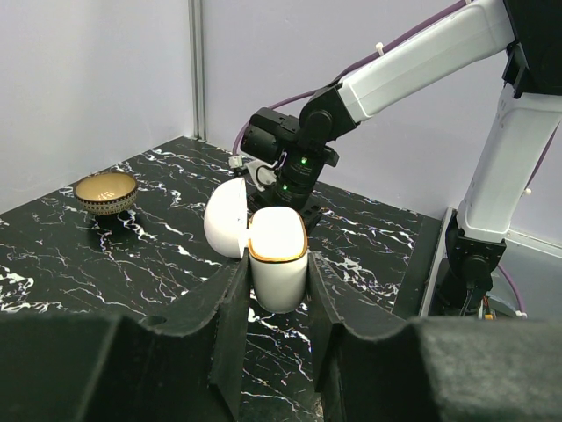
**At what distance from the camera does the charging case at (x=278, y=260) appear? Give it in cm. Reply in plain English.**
The charging case at (x=278, y=260) sits about 12.2 cm away.

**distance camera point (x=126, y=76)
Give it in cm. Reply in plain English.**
About 77.3 cm.

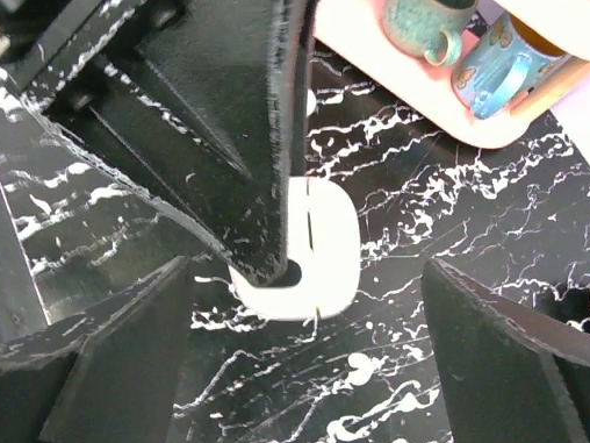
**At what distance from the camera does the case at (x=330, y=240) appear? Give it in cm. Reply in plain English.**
The case at (x=330, y=240) sits about 14.7 cm away.

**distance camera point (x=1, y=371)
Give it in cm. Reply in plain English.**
About 6.3 cm.

